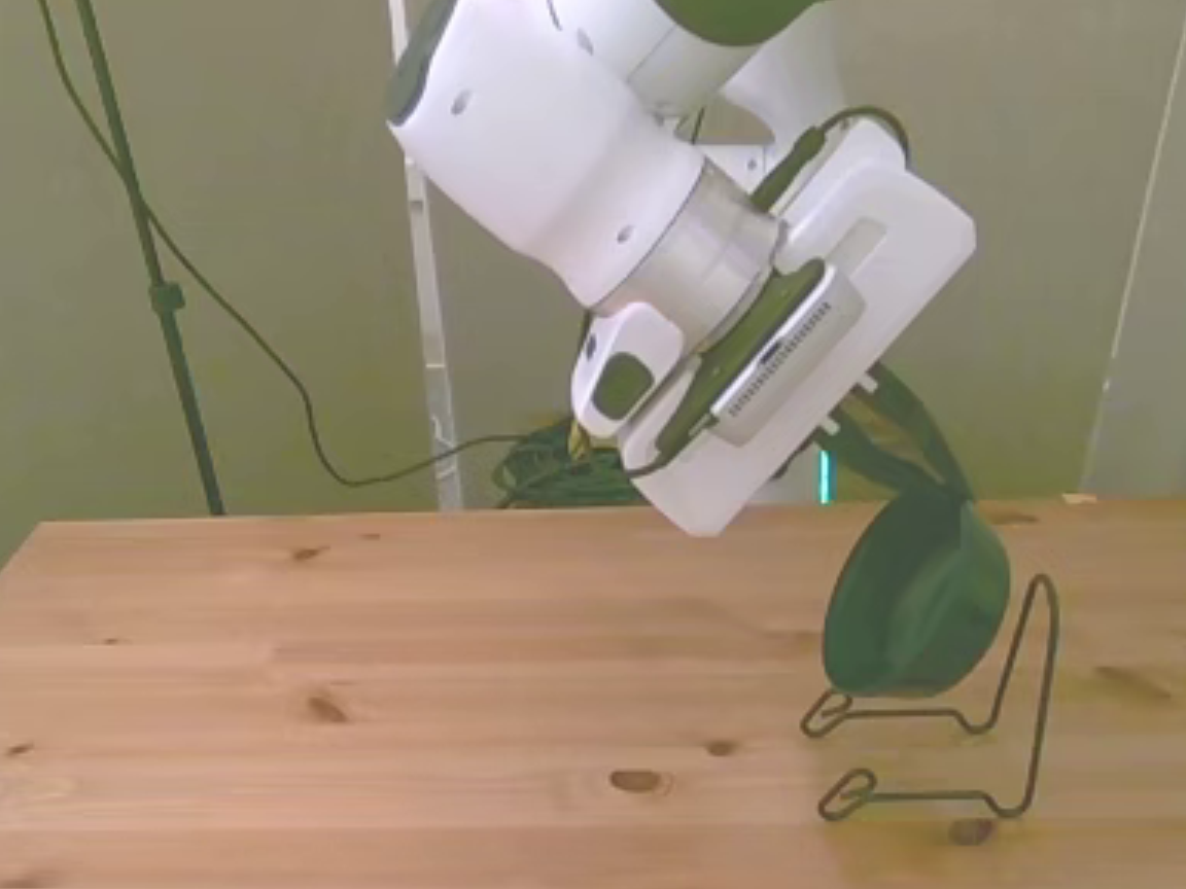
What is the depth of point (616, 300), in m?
0.544
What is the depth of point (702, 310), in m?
0.539
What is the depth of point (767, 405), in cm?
58.8
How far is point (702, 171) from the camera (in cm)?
53.9
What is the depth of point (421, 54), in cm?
49.9
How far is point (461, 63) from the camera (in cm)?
49.2
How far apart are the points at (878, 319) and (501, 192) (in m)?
0.186
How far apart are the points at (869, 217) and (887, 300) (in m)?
0.039
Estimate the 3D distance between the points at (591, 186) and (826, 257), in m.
0.119
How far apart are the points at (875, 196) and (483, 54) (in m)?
0.184
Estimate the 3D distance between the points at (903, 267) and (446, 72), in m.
0.222
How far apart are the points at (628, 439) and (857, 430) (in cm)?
11.6
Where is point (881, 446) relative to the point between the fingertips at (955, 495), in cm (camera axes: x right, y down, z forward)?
-4.6, -2.2, -2.8
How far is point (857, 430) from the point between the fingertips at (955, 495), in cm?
7.3
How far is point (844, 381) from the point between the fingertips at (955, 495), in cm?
10.0
